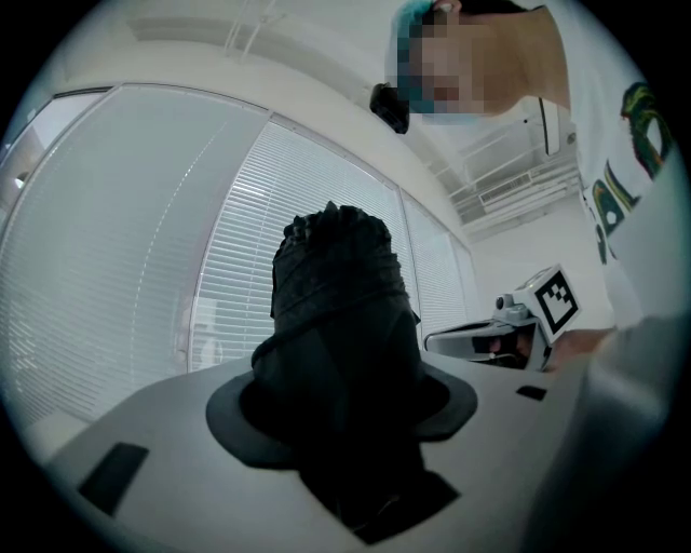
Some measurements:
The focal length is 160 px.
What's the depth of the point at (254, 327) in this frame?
about 445 mm
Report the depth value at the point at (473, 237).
about 2656 mm
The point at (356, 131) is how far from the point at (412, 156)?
about 1254 mm
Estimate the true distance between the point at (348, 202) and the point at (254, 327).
about 752 mm
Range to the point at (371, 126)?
about 1366 mm
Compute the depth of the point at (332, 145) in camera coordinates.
about 892 mm
